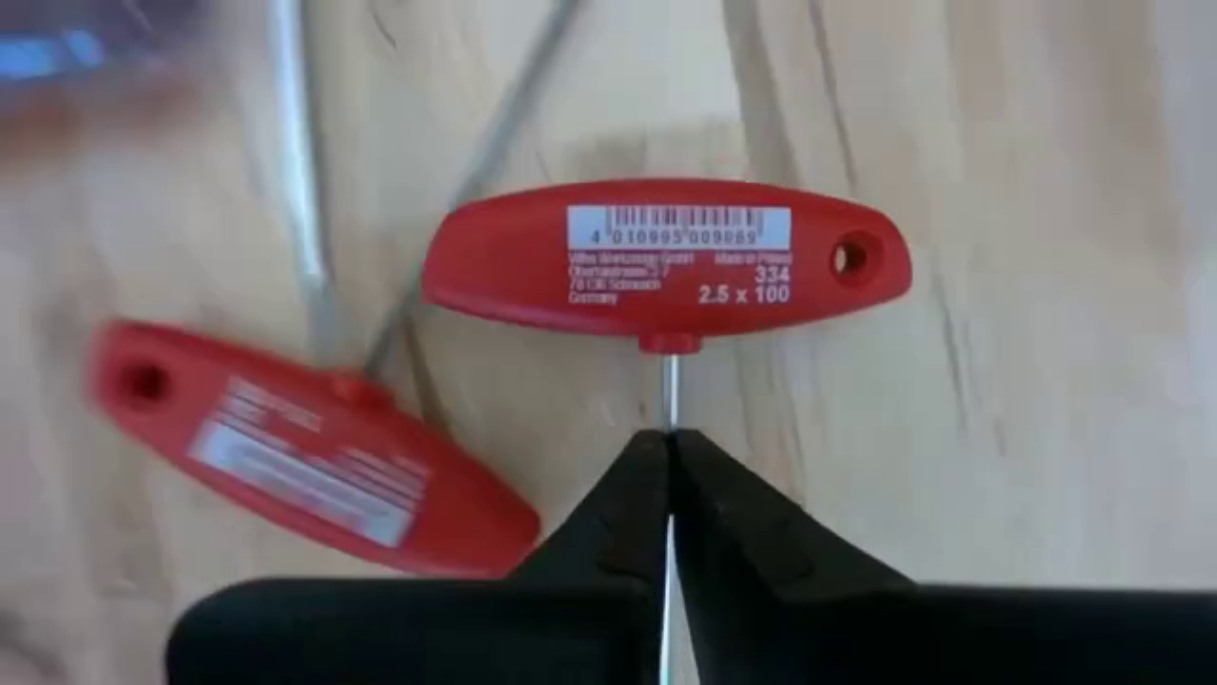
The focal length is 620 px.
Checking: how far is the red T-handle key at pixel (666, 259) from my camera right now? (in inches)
~3.5 in
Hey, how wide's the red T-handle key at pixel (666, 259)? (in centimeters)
~2.6 cm
